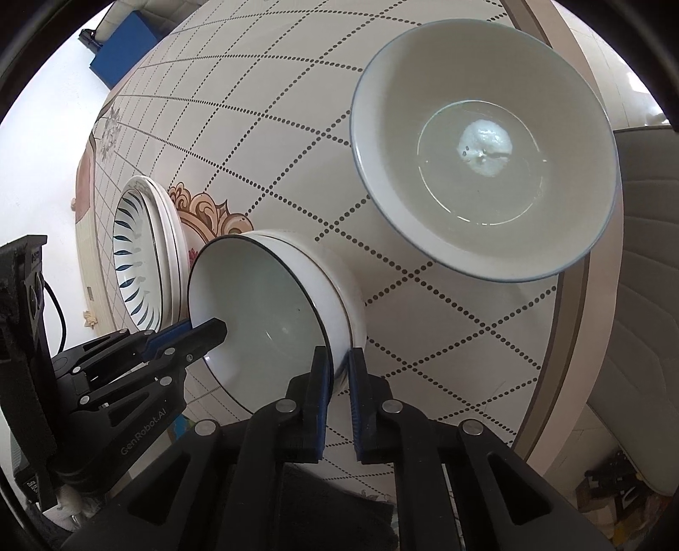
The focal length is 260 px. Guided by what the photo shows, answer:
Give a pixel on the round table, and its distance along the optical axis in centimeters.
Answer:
(446, 339), 15.9 centimeters

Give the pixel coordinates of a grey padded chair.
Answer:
[649,254]

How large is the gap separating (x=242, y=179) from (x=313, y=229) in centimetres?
7.9

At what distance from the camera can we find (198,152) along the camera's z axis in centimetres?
20.5

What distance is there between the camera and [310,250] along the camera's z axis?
0.410 feet

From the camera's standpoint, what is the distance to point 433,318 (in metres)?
0.159

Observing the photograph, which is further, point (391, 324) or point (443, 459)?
point (391, 324)

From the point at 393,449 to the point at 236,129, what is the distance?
24.0 centimetres

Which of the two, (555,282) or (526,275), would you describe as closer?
(526,275)

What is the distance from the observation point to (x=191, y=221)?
0.230 metres

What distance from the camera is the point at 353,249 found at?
169 mm

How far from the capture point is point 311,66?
14.0 cm

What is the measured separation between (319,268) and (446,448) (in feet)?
0.296

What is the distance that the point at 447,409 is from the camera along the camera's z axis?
171mm

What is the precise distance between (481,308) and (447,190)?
0.074 meters

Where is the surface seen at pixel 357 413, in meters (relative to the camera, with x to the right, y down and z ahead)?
(0.007, 0.042, 0.080)

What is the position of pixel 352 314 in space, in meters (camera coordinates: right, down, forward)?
(0.007, 0.013, 0.124)

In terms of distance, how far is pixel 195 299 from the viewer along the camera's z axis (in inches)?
5.92

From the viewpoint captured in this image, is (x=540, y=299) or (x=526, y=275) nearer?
(x=526, y=275)

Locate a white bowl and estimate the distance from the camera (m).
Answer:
(263,314), 0.174 m
